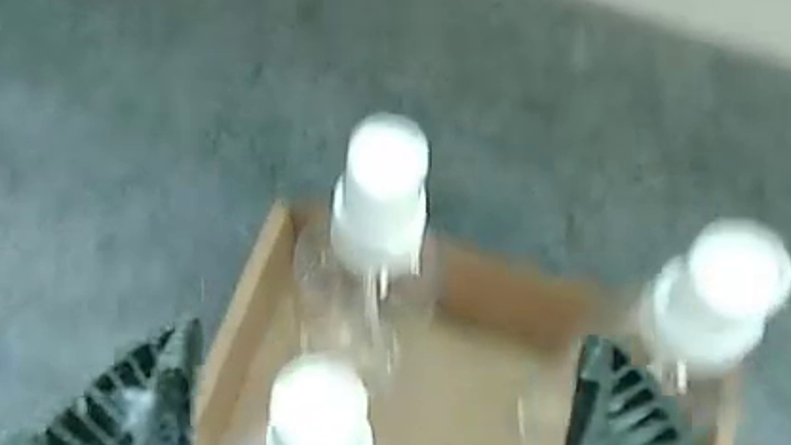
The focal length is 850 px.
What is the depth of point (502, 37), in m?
0.380
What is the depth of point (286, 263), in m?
0.306
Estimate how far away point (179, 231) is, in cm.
33.0
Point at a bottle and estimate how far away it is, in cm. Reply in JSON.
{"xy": [366, 263], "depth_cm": 21.5}
